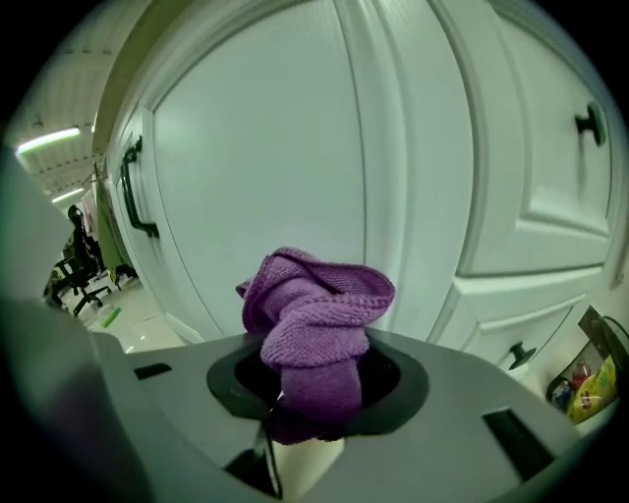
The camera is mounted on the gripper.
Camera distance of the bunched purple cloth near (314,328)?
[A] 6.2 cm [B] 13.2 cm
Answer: A
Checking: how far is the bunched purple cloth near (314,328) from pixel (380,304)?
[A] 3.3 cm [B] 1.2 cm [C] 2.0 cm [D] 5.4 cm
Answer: A
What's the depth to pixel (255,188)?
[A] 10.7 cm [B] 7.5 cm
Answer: B
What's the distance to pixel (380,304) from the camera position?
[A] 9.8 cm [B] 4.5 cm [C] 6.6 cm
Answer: C
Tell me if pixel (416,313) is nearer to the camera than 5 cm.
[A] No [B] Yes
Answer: A
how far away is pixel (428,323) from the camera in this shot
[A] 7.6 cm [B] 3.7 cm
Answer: A
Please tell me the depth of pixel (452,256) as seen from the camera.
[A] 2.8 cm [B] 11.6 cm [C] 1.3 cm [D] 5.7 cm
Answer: D
